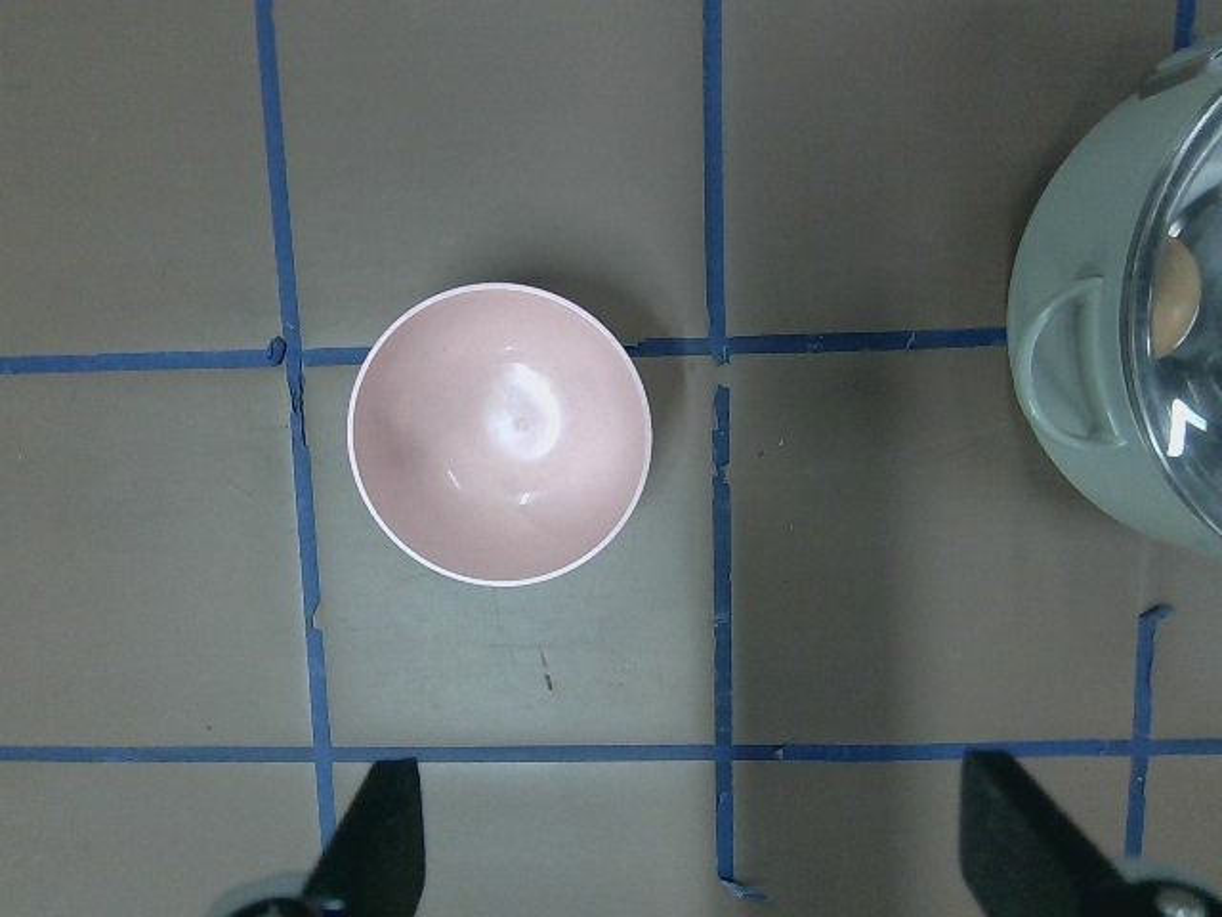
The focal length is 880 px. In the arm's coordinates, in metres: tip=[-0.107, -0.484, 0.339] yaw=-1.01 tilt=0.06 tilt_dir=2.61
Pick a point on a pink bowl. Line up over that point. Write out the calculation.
Pink bowl: at (503, 434)
Going straight down, the gripper lands at: (668, 483)
Error right in the picture ≈ -0.092 m
Error up in the picture ≈ 0.029 m
Picture right, in the arm's axes = (cos(yaw), sin(yaw)) = (cos(-1.01), sin(-1.01)) = (0.532, -0.847)
Picture up, in the arm's axes = (-sin(yaw), cos(yaw)) = (0.847, 0.532)
Move = error right × picture right + error up × picture up = -0.092 × (0.532, -0.847) + 0.029 × (0.847, 0.532) = (-0.024, 0.093) m
Goal = tip + move = (-0.107, -0.484) + (-0.024, 0.093) = (-0.131, -0.391) m
Length of the move = √((-0.024)² + 0.093²) = 0.096 m
Already lined up (within 0.02 m)? 0.096 ≥ 0.02, so no
